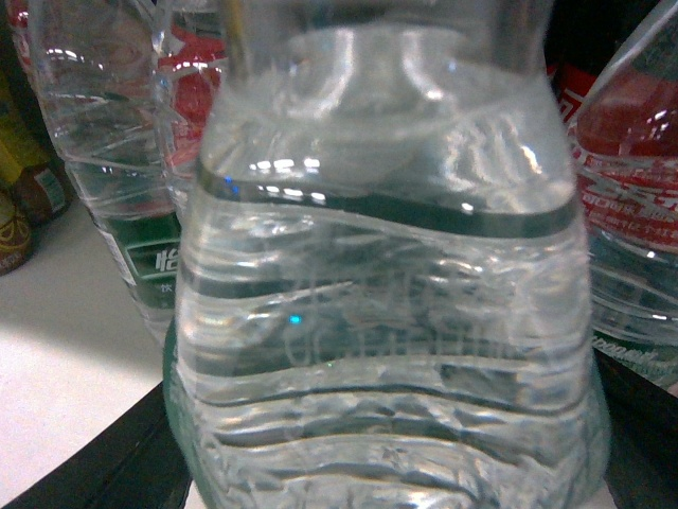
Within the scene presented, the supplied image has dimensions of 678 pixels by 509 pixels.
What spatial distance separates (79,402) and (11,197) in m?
0.184

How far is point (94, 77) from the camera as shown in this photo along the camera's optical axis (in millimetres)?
149

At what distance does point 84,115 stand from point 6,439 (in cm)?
18.9

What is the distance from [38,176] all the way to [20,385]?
0.185 m

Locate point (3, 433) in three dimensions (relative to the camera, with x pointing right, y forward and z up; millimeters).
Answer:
(-188, 232, -93)

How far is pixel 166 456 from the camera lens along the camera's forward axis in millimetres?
74

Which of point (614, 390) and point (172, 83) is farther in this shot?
point (172, 83)

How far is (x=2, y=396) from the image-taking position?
249 mm

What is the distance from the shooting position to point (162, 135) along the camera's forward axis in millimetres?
140

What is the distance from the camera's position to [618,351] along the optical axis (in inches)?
4.42

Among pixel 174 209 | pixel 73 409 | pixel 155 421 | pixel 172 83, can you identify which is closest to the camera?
pixel 155 421

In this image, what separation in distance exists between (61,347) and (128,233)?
0.146 m

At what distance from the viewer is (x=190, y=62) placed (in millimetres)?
124

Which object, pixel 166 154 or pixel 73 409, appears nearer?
pixel 166 154

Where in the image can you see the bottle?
(387, 350)

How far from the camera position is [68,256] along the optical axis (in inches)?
13.38

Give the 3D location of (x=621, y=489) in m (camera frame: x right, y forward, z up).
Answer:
(0.051, 0.078, -0.042)

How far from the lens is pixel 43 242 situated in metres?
0.354
